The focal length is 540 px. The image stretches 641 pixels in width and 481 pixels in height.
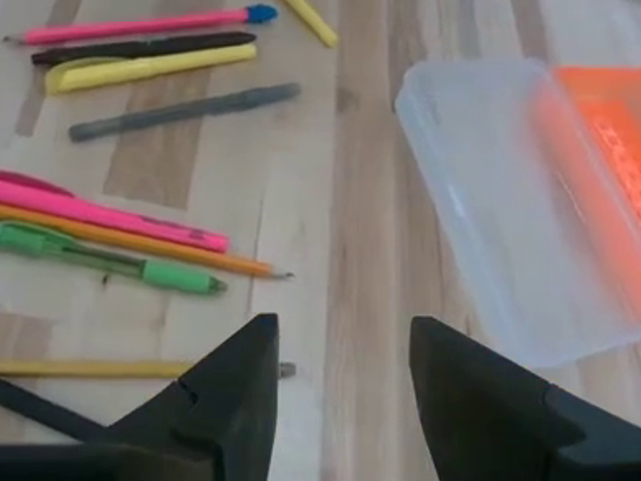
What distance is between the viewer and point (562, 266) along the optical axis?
37.5cm

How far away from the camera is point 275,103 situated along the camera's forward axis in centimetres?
36.0

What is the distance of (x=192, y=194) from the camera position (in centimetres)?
30.8

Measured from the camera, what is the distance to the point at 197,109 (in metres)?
0.333

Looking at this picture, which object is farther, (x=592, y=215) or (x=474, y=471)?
(x=592, y=215)

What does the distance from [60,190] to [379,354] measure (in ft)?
0.635

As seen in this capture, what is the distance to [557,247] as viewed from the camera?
382 millimetres

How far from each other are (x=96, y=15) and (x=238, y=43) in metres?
0.093

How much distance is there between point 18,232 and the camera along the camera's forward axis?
25.6cm

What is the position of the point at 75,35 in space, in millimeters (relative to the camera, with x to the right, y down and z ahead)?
(-151, -126, 323)

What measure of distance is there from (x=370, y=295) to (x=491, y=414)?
9.81 inches

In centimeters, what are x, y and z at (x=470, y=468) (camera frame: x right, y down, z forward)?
(2.2, 3.4, 8.0)

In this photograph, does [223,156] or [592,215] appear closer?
[223,156]

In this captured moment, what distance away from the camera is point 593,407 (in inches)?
2.75

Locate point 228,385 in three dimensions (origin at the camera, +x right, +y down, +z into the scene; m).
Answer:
(-0.013, 0.020, 0.073)

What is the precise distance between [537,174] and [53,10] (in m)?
0.351

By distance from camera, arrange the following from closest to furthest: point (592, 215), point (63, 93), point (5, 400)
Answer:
point (5, 400) → point (63, 93) → point (592, 215)

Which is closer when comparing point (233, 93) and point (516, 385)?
point (516, 385)

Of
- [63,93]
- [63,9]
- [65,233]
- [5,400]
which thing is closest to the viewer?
[5,400]

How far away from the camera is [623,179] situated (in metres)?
0.449

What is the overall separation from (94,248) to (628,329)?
1.093 feet

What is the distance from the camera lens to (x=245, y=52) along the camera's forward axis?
1.195 feet

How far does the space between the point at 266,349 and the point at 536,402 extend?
0.133 feet
